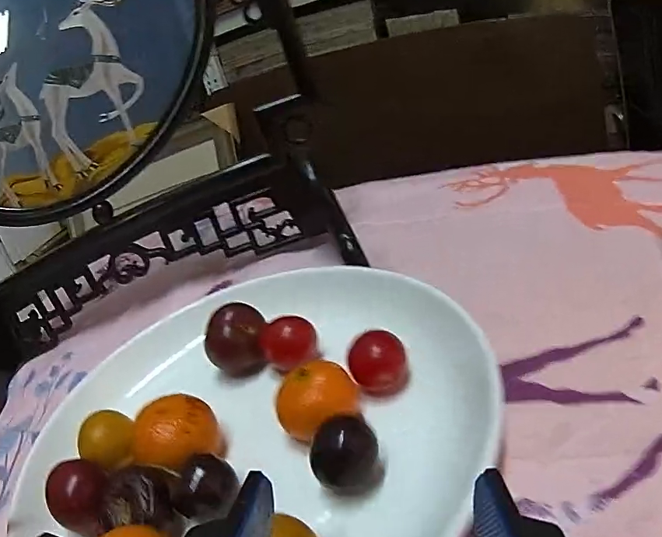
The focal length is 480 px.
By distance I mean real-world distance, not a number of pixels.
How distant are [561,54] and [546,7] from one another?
128mm

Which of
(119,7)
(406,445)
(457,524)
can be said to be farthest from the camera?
(119,7)

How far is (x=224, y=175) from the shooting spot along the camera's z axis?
385 mm

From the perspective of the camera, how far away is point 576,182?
38.9 cm

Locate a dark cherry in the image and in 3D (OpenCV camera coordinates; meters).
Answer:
(345, 451), at (0.005, 0.068, 0.168)

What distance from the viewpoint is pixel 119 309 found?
0.439m

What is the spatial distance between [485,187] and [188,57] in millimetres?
283

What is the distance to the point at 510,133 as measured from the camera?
94.5 centimetres

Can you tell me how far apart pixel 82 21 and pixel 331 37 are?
800 millimetres

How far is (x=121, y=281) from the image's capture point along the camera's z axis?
0.405 meters

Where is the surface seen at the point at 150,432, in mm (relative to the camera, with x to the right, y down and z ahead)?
(-86, 73, 203)

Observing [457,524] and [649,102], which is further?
[649,102]

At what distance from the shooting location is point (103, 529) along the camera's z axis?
17.4cm

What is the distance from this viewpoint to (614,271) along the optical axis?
26.4 centimetres

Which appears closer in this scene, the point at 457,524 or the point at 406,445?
the point at 457,524

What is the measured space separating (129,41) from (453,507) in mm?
385

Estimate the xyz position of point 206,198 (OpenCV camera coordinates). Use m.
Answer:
(-0.103, -0.061, 0.389)

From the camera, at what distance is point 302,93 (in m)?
0.365
